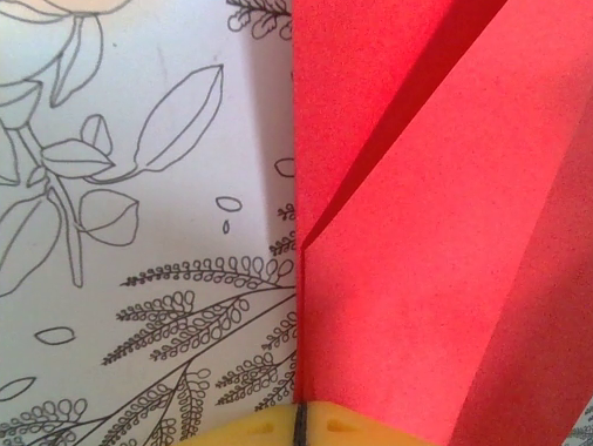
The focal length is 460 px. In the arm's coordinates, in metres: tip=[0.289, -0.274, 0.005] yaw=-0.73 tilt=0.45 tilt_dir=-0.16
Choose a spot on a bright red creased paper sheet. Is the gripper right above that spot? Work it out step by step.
Bright red creased paper sheet: pixel (437, 243)
Going straight down, the gripper lands at: (297, 422)
Gap right in the image ≈ 0.030 m
Gap up in the image ≈ 0.036 m
Image right, in the arm's axes = (cos(yaw), sin(yaw)) = (cos(-0.73), sin(-0.73)) = (0.745, -0.667)
Image up, in the arm's axes = (-sin(yaw), cos(yaw)) = (0.667, 0.745)
Move = gap right * image right + gap up * image up = 0.030 * (0.745, -0.667) + 0.036 * (0.667, 0.745) = (0.046, 0.007) m
Goal = tip + move = (0.289, -0.274) + (0.046, 0.007) = (0.335, -0.267) m
Length of the move = sqrt(0.046^2 + 0.007^2) = 0.047 m
Lined up (within 0.02 m)? 0.047 >= 0.02, so no
